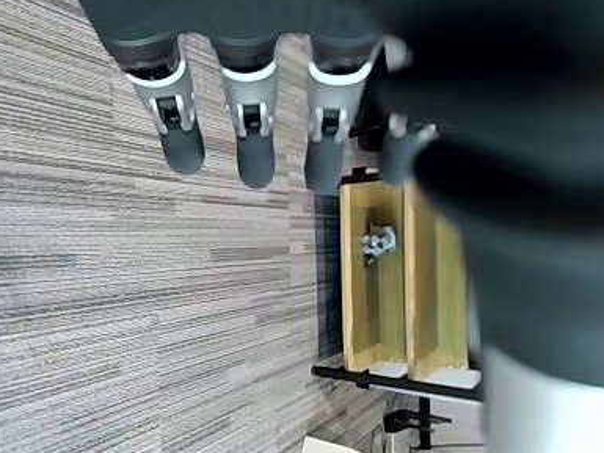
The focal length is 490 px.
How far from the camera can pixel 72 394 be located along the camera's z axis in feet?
2.554

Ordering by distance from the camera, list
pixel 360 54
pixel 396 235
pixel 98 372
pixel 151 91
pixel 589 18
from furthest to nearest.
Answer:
pixel 396 235, pixel 98 372, pixel 151 91, pixel 360 54, pixel 589 18

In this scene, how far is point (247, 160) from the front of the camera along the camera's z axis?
0.186 metres

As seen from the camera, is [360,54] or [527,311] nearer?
[527,311]

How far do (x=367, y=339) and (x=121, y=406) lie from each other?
75.1 centimetres

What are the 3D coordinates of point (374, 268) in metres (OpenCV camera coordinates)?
(0.216, 0.130, 1.459)

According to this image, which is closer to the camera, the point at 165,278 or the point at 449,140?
the point at 449,140

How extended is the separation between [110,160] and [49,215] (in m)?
0.141

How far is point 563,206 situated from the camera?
0.060 metres

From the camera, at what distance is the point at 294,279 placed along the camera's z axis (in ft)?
4.270

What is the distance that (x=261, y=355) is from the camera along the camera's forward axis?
1172mm

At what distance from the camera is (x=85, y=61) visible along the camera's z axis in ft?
2.664

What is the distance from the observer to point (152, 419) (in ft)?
2.960

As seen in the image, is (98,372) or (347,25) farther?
(98,372)

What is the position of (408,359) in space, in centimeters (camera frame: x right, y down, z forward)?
(27.5, 34.7, 124.1)

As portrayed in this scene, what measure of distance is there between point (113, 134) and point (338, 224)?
0.803 m

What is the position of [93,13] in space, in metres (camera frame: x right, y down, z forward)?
(-0.037, -0.038, 0.092)

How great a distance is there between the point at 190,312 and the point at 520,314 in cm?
96.3

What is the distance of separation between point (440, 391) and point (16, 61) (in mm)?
1065

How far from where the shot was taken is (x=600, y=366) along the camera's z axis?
0.219ft

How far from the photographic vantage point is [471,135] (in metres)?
0.063

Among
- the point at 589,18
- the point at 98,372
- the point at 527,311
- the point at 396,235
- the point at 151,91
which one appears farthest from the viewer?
the point at 396,235

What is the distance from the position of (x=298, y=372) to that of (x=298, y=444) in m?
0.193
